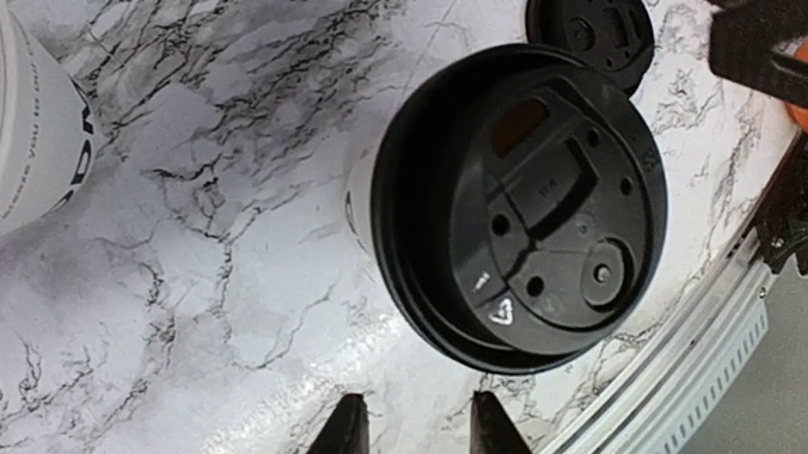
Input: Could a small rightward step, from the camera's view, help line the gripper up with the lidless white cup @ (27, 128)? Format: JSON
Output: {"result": "no"}
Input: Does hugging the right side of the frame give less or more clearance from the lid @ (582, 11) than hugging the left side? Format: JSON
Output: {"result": "less"}
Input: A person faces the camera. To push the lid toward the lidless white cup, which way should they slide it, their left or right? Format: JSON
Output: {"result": "right"}
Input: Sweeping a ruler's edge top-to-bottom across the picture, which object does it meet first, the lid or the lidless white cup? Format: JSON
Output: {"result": "the lid"}
